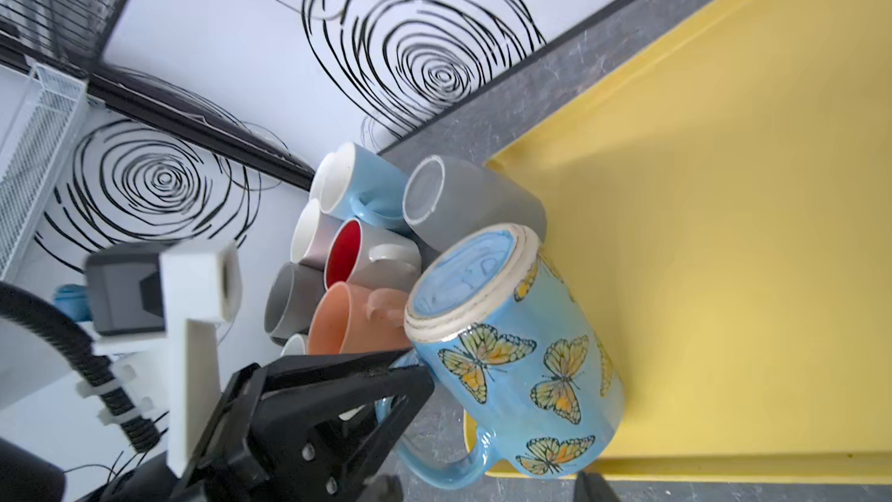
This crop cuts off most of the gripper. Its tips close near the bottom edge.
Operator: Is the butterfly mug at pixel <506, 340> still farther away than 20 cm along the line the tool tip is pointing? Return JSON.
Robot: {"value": false}
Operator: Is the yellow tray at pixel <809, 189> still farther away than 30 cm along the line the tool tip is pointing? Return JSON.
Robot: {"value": false}
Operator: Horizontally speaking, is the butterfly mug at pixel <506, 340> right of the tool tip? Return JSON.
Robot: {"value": true}
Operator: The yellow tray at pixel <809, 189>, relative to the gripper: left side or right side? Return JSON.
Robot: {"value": "right"}
